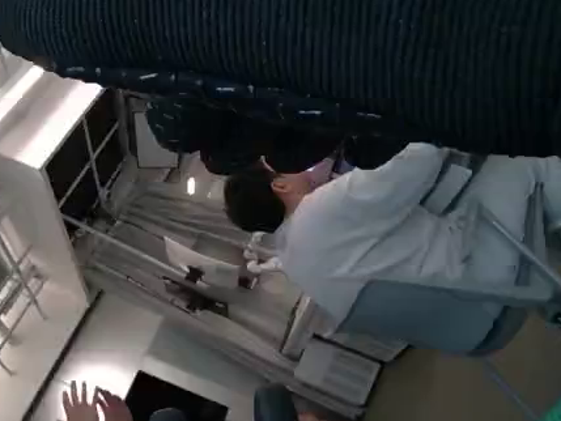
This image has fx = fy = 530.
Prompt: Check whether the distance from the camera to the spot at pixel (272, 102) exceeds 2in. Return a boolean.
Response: True

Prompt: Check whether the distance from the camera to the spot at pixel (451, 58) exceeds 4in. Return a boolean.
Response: False

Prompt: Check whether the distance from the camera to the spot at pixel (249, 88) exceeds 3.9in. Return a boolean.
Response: False

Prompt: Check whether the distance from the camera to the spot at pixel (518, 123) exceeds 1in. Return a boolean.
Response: True

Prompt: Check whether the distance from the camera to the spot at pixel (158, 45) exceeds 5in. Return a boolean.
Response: False

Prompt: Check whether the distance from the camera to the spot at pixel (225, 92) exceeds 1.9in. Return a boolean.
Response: True

